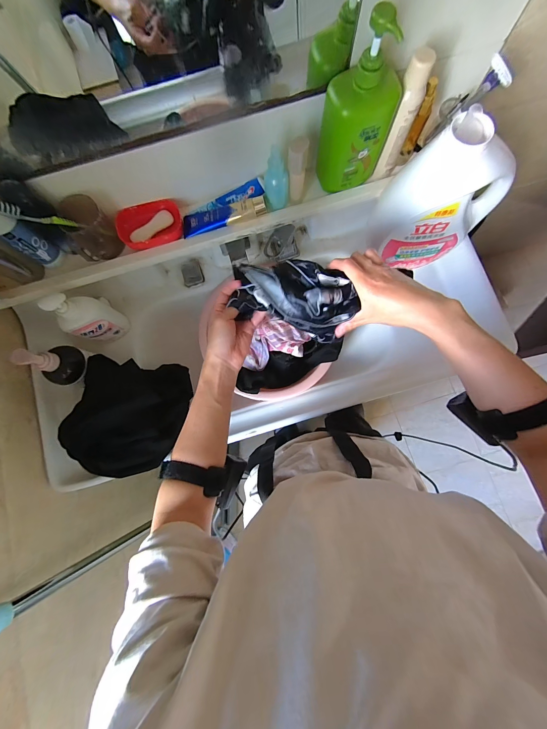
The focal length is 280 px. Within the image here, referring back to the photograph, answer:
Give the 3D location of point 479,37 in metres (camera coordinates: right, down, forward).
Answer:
(0.307, -0.487, 0.423)

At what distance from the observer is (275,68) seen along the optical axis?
0.594 m

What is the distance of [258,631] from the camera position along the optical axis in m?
0.184

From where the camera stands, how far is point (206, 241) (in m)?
0.537

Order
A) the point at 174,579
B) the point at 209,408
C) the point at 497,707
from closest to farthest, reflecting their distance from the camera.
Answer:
the point at 497,707 → the point at 174,579 → the point at 209,408

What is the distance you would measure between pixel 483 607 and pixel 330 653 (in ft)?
0.321

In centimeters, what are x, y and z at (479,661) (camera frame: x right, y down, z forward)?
(10.7, 15.5, 14.8)

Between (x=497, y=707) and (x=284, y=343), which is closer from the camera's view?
(x=497, y=707)

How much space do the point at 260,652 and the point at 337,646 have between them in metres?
0.048

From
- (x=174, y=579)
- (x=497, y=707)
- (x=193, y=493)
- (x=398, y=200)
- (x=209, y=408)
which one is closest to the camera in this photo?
(x=497, y=707)

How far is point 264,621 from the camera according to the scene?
0.189 meters

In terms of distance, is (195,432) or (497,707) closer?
(497,707)

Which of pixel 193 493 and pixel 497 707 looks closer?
pixel 497 707

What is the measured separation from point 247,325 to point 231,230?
221mm

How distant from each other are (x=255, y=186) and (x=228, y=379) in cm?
38.2

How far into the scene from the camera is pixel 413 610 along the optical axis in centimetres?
17.4

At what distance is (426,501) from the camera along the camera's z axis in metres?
0.272

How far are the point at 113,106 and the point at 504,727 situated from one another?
1108 millimetres

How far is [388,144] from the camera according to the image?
0.486 meters

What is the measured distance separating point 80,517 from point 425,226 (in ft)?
2.883

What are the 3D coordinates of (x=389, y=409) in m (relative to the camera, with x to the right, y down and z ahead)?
(0.541, 0.208, 1.321)

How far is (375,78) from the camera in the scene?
381 millimetres

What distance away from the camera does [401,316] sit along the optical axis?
0.348 m
